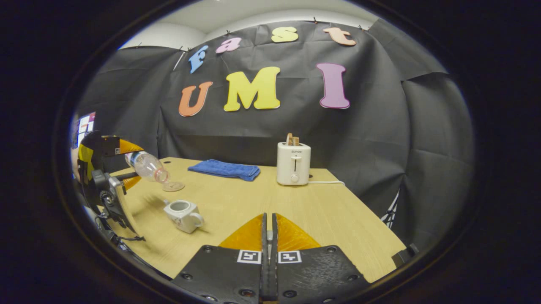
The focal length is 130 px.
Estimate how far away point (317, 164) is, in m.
0.730
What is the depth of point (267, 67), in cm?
66.3
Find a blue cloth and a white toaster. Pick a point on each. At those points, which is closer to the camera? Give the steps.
Blue cloth: at (211, 167), depth: about 63.8 cm
White toaster: at (293, 154), depth: about 48.6 cm
Compare the depths: 48.6 < 63.8
Closer: white toaster
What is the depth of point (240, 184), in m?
0.515
